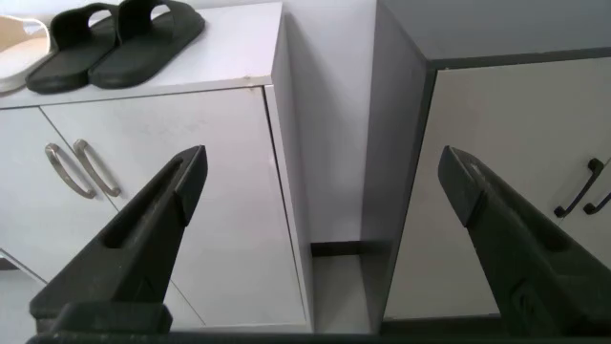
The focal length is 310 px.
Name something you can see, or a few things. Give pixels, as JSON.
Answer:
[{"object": "dark cabinet", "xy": [516, 162]}]

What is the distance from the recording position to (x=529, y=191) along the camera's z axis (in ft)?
1.698

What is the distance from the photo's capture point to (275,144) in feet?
1.547
